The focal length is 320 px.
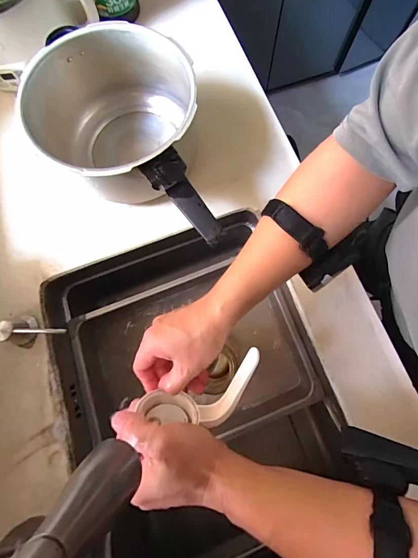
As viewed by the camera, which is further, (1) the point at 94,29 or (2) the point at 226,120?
(2) the point at 226,120

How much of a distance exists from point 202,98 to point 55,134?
243mm

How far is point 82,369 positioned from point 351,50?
1.645 m

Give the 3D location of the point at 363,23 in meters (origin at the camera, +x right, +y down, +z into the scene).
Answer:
(0.657, -1.084, 1.123)

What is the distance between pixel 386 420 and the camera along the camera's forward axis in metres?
0.473

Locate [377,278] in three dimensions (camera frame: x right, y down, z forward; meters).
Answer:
(0.286, -0.012, 0.542)

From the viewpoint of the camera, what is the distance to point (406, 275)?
1.123ft

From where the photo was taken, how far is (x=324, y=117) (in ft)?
4.389

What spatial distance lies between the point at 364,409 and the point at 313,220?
30.7 cm

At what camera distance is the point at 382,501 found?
30.0 centimetres

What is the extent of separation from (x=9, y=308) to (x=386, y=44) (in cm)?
178.0

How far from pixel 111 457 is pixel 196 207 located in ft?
0.826

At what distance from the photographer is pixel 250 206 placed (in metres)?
0.524

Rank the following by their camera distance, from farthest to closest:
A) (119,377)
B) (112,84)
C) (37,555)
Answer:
(119,377) → (112,84) → (37,555)

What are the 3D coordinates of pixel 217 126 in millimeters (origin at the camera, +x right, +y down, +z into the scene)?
(16, -272, 512)

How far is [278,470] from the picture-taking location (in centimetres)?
34.3

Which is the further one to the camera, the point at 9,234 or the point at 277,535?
the point at 9,234

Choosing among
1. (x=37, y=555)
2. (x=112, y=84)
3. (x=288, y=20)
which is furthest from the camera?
(x=288, y=20)

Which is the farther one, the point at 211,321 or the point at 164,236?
the point at 164,236

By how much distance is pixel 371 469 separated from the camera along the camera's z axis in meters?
0.320

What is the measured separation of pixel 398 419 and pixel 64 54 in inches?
26.96

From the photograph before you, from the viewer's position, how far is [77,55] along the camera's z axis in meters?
0.423

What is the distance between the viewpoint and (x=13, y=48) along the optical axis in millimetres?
460
